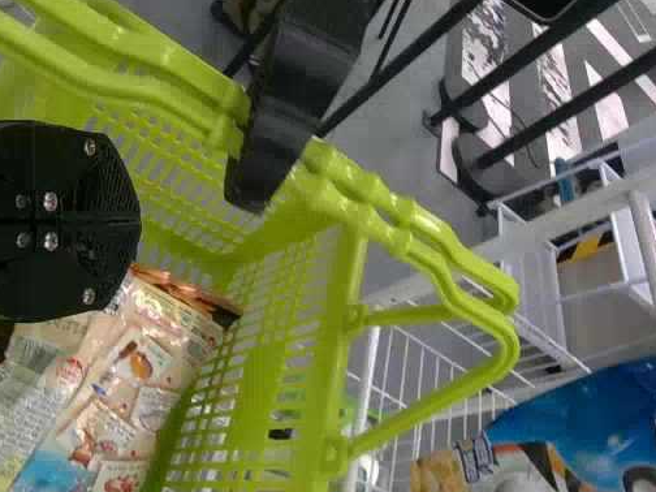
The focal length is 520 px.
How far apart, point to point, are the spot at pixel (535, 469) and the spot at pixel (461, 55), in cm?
Roughly 265.0cm.
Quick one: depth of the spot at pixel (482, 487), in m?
Roughly 0.441m from the viewpoint.
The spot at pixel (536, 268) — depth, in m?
2.115m, roughly.
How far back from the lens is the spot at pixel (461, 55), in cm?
272.3cm from the camera.
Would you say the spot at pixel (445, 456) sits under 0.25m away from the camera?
nope
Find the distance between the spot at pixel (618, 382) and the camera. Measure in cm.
Looks like 42.7cm.
